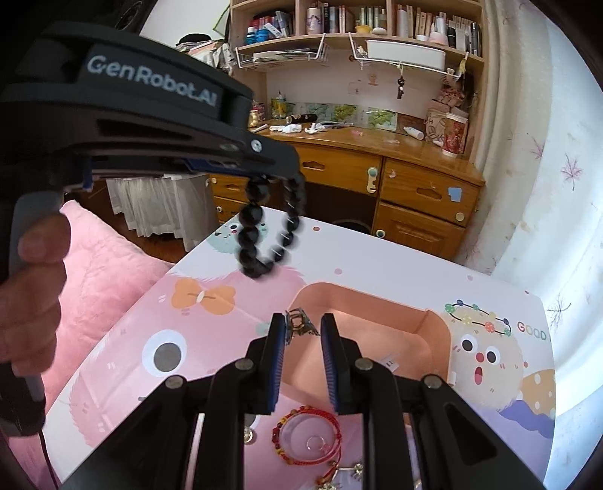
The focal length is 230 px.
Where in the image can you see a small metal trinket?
[299,322]

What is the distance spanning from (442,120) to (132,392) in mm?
1252

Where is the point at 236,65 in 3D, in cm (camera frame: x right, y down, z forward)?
(-33.7, -99.2, 83.5)

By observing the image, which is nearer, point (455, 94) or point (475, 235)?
point (475, 235)

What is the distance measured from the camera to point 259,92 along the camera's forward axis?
1088 millimetres

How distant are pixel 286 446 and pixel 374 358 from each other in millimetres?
134

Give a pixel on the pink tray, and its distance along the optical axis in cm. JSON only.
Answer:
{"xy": [426, 335], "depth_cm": 23.7}

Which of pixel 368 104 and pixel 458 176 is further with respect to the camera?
pixel 368 104

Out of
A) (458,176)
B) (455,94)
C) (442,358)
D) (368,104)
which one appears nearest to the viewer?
(442,358)

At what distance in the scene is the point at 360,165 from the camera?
707 millimetres

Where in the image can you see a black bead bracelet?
[270, 225]

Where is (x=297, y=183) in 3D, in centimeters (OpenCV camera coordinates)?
(-0.3, -4.2, 12.4)

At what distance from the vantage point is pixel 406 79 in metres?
0.790

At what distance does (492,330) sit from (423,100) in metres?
1.105

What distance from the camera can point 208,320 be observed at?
27.4cm

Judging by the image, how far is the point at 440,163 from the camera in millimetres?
595

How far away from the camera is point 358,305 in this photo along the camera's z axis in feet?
0.856

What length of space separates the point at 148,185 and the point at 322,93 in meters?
1.193

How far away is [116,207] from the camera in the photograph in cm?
168.9

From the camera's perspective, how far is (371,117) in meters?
1.012

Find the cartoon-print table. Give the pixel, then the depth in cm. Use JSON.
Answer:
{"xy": [211, 339], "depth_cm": 25.3}
